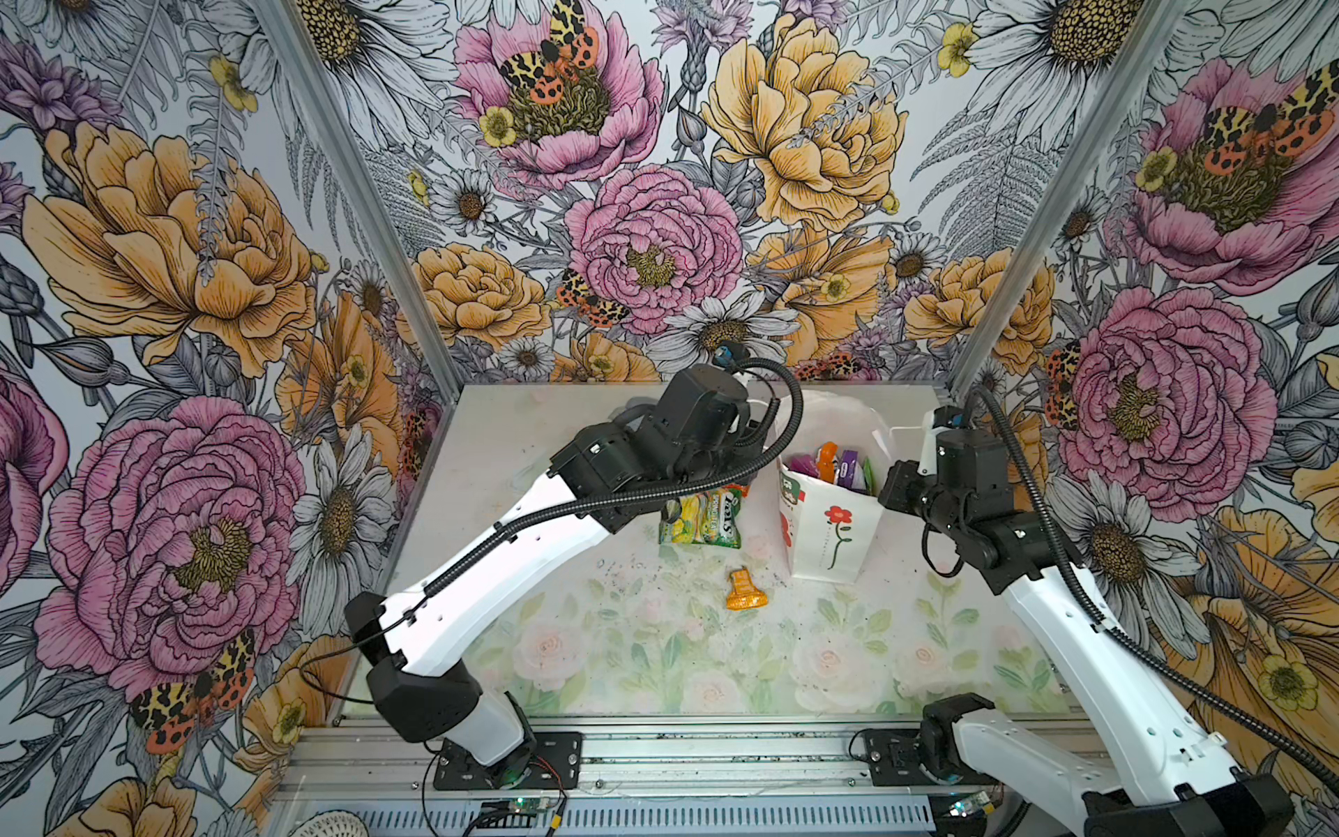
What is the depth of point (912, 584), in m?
0.929
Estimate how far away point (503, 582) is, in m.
0.409
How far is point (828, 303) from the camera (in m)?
1.104
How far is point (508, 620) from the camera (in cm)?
88.2
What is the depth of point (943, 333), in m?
1.180
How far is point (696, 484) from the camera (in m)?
0.412
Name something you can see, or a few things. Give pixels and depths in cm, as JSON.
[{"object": "purple Fox's candy bag", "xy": [846, 466], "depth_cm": 85.7}, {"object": "small orange snack packet", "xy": [744, 596], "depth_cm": 90.0}]
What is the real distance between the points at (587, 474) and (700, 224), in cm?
69.4
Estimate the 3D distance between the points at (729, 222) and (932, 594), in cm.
75.2
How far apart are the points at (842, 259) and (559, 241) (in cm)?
54.0
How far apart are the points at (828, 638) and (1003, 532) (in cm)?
44.0
